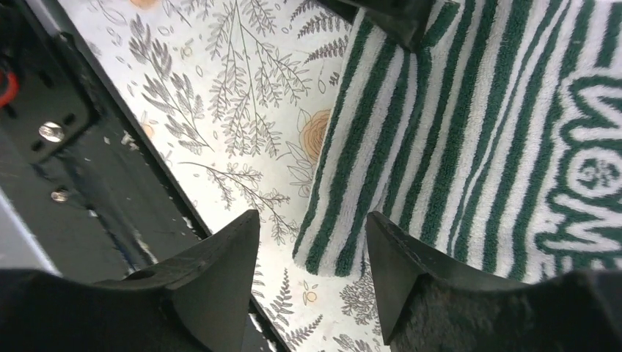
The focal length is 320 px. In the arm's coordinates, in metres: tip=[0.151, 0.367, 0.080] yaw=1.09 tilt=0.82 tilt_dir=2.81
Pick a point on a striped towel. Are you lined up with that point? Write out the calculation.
Striped towel: at (474, 139)
Spot straight below the gripper: (320, 207)
Gap right in the picture ~ 0.084 m
Gap up in the picture ~ 0.038 m
Picture right, in the arm's axes = (cos(yaw), sin(yaw)) = (cos(1.09), sin(1.09)) = (0.462, 0.887)
Picture up, in the arm's axes = (-sin(yaw), cos(yaw)) = (-0.887, 0.462)
Move = gap right * picture right + gap up * picture up = 0.084 * (0.462, 0.887) + 0.038 * (-0.887, 0.462) = (0.005, 0.092) m
New position = tip + move = (0.151, 0.367) + (0.005, 0.092) = (0.156, 0.459) m
Distance to move = sqrt(0.005**2 + 0.092**2) = 0.092 m
Lined up (within 0.02 m)? 0.092 >= 0.02, so no
